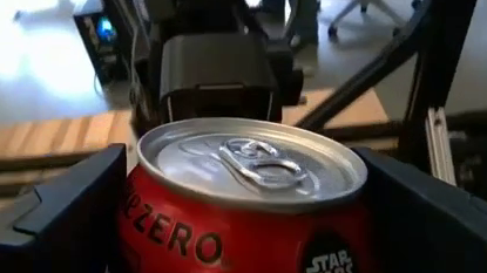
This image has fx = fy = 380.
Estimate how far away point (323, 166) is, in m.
0.09
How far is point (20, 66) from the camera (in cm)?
270.1
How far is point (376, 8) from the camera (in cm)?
249.0
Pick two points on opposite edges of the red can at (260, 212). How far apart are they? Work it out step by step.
True span ≈ 5.4 cm
Endpoints: (119, 212), (367, 212)
Apparent span = 367 - 119 = 248 px
